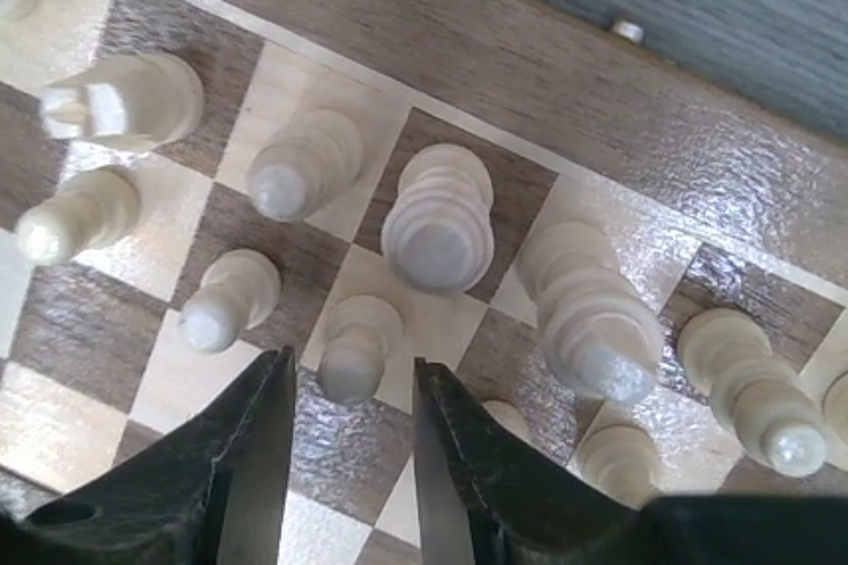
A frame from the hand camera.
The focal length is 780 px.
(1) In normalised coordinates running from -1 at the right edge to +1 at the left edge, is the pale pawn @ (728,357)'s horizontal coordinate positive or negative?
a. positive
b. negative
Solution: b
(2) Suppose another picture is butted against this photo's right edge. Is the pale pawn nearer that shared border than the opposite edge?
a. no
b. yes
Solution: b
